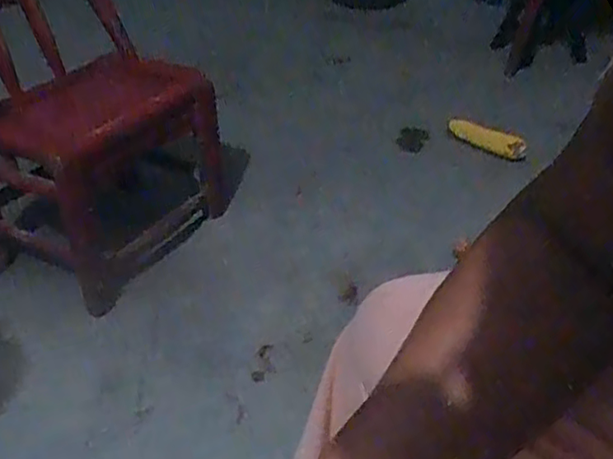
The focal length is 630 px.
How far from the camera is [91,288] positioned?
1046 mm

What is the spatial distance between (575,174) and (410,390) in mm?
154

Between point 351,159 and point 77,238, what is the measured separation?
0.577 metres

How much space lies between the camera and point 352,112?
1.372m

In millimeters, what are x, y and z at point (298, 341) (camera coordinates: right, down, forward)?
(-13, 183, 1028)

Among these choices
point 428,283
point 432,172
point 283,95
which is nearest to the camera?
point 428,283

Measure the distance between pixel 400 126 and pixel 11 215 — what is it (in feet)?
2.690

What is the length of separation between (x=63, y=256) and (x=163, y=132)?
0.952 feet

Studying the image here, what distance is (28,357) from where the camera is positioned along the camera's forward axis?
41.58 inches

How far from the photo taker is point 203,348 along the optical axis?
3.499 feet

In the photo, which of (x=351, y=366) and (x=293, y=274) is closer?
(x=351, y=366)

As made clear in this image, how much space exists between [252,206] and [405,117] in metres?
0.409

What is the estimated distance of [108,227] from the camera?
47.08 inches

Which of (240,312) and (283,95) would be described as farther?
(283,95)

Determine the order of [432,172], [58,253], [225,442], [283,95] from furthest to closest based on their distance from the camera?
[432,172], [283,95], [58,253], [225,442]

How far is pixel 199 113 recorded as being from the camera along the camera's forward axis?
3.719ft

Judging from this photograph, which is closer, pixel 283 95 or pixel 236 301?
pixel 236 301

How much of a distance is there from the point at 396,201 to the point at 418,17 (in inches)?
16.84

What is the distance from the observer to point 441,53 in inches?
60.31

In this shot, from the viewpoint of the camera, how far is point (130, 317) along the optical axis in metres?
1.093

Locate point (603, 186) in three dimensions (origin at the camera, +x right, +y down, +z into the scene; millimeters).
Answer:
(165, -24, 350)

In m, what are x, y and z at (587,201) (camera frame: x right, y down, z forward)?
(0.156, -0.016, 0.350)

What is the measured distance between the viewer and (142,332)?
1104mm
